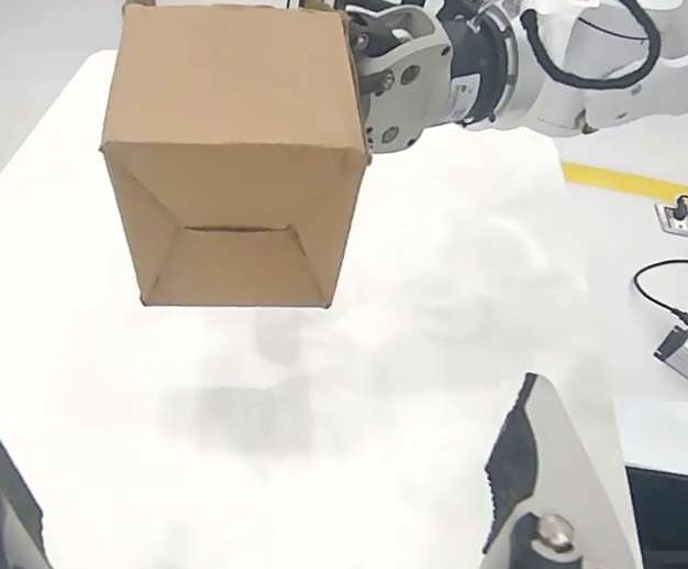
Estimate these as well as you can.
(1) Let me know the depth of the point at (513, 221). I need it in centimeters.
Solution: 59.0 centimeters
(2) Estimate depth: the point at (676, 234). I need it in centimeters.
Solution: 164.8 centimeters
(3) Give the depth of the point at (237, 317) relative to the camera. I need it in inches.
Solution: 17.3 inches
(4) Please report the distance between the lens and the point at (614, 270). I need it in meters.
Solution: 1.515 meters
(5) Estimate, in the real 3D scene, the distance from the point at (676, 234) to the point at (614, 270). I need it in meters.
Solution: 0.282 meters
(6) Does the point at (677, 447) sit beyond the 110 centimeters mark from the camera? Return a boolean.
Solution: false
